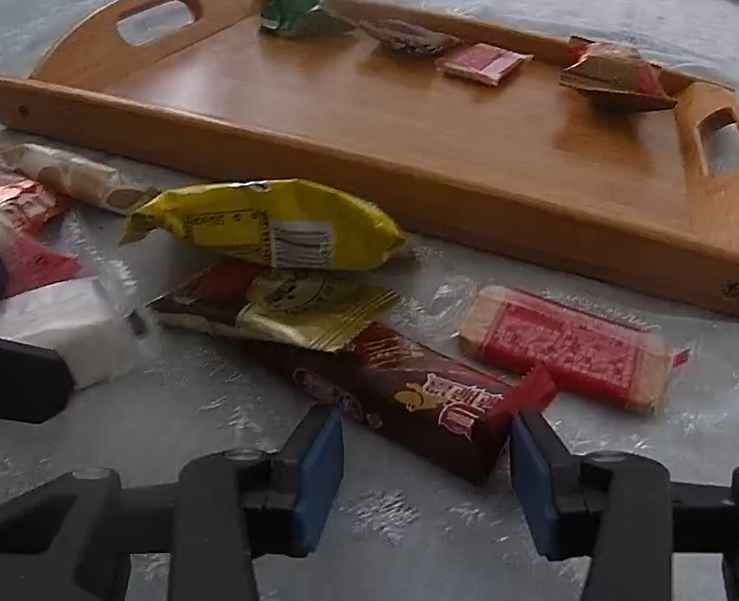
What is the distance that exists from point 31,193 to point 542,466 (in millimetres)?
207

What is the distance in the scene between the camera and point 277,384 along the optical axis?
185mm

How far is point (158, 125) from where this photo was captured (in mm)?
272

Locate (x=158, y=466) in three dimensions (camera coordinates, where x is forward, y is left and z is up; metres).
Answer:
(0.159, 0.051, -0.040)

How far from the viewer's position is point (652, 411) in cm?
18.8

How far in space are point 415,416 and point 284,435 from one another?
33 mm

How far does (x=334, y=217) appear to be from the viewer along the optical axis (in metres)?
0.18

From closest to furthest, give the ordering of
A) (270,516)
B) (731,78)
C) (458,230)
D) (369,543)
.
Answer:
(270,516)
(369,543)
(458,230)
(731,78)

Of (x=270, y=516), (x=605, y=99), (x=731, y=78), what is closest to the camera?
(x=270, y=516)

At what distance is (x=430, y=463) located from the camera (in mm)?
167

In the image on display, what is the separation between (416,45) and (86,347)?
11.82 inches

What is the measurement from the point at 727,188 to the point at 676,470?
161mm

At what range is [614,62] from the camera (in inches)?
13.80

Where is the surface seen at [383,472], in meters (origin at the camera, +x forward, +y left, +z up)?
(0.164, -0.003, -0.041)

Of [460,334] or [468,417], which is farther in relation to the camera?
[460,334]

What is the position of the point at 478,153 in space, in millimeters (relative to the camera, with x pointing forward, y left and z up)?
(309, -49, 66)

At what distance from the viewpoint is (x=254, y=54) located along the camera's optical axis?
39.5cm

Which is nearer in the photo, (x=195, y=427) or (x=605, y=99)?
(x=195, y=427)

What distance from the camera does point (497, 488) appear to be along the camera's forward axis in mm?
162

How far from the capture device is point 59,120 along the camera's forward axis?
0.951ft

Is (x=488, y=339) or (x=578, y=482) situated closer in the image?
(x=578, y=482)

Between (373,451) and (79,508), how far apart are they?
98 mm

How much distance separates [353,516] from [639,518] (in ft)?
0.29
